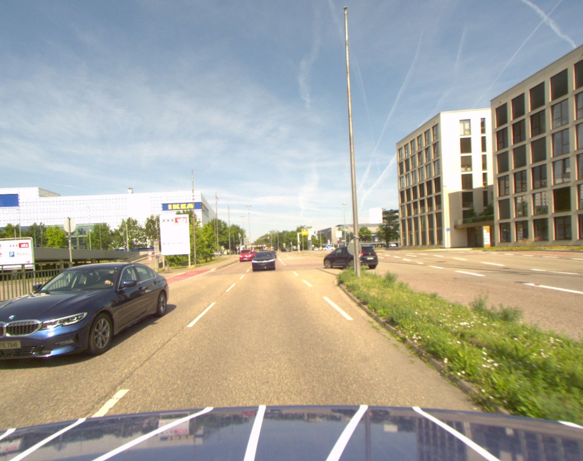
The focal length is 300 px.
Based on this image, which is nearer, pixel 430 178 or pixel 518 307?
pixel 518 307

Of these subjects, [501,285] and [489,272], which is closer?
[501,285]

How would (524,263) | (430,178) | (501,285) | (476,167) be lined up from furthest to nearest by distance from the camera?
(430,178) → (476,167) → (524,263) → (501,285)

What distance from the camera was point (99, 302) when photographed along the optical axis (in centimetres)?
476

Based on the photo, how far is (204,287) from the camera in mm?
14884

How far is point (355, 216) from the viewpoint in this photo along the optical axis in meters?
13.1

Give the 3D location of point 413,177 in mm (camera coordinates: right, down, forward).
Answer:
(27458, -11869, 73936)

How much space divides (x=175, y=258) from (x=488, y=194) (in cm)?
5959

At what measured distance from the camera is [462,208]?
62725mm

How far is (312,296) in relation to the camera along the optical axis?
10204mm

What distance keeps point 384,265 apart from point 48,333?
73.1ft

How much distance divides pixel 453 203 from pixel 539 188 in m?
18.6

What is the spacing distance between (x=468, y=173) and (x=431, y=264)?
48.4 meters

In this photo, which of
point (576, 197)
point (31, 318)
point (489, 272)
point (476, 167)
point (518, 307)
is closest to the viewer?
point (31, 318)

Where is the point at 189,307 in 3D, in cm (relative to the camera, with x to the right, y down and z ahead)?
(-333, 247, 916)

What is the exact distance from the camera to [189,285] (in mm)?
16405

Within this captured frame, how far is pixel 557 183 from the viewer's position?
42240 mm

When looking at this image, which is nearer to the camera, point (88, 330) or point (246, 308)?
point (88, 330)

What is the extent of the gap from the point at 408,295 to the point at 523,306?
253 cm

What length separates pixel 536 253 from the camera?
28.0m

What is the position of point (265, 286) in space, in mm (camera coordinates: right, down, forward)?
(-1289, 2597, 13473)

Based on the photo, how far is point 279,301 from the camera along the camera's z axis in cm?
938

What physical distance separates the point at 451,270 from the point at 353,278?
8.50 m
